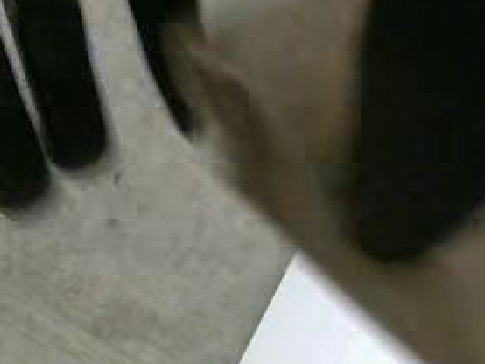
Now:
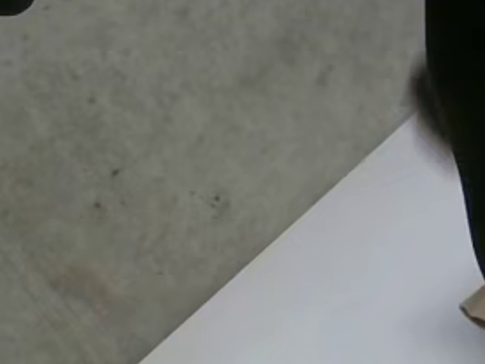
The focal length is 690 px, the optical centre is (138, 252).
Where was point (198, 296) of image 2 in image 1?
[267, 282]
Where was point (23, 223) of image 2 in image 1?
[33, 274]
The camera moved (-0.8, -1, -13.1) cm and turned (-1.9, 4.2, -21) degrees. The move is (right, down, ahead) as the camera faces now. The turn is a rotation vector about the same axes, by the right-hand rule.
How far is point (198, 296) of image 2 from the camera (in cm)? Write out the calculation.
Match in image 1: (267, 282)
Lens distortion: small
Corrected for the turn = (267, 282) rotated by (1.9, -4.2, 21) degrees = (201, 294)
Shift in x = 201 − 198 = 3 px, too small to triangulate
Depth ≈ 73.5 cm
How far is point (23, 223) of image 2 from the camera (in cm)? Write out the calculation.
Match in image 1: (33, 274)
Lens distortion: small
Corrected for the turn = (33, 274) rotated by (1.9, -4.2, 21) degrees = (-15, 203)
Shift in x = -15 − 23 = -38 px
Pixels from centre = -15 − 138 = -153 px
Depth = (focal length × move right − pixels from centre × move ahead) ÷ shift = (690 × (-0.8) − (-153) × (-13.1)) ÷ (-38) = (-552 − 2004.3) ÷ (-38) = -2556.3 ÷ (-38) = 67.3 cm
